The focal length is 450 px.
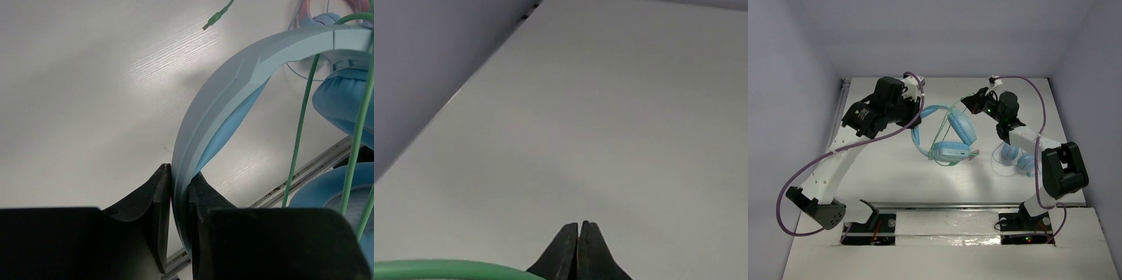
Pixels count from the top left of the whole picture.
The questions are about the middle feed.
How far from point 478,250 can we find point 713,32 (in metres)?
0.362

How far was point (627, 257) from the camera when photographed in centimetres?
38.4

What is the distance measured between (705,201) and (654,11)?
12.19 inches

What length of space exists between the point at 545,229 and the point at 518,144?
0.146 meters

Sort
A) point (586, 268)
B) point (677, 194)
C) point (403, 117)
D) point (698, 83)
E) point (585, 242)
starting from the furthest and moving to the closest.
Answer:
point (403, 117)
point (698, 83)
point (677, 194)
point (585, 242)
point (586, 268)

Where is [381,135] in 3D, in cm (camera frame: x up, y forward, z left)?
(0.6, 75.5, 29.3)

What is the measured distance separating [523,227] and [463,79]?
414mm

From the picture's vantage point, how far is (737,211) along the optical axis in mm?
356

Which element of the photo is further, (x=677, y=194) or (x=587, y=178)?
(x=587, y=178)

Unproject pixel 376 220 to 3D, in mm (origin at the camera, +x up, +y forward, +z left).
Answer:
(-114, 633, 256)

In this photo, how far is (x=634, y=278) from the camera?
0.369 metres

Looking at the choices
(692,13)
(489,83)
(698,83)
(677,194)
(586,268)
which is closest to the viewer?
(586,268)

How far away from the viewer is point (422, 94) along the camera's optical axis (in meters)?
0.778

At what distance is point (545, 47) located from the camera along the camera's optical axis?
68.3 centimetres

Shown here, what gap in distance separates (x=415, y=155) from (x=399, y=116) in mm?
110

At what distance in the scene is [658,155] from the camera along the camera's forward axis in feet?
1.440

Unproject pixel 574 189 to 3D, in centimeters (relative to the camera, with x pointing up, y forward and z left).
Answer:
(-5.3, 47.2, -1.4)

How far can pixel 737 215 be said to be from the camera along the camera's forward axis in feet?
1.164

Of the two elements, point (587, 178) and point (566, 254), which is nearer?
point (566, 254)

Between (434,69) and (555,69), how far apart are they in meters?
0.253

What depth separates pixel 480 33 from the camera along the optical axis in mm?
810

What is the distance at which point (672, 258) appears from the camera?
1.184ft

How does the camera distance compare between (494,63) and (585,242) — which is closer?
(585,242)
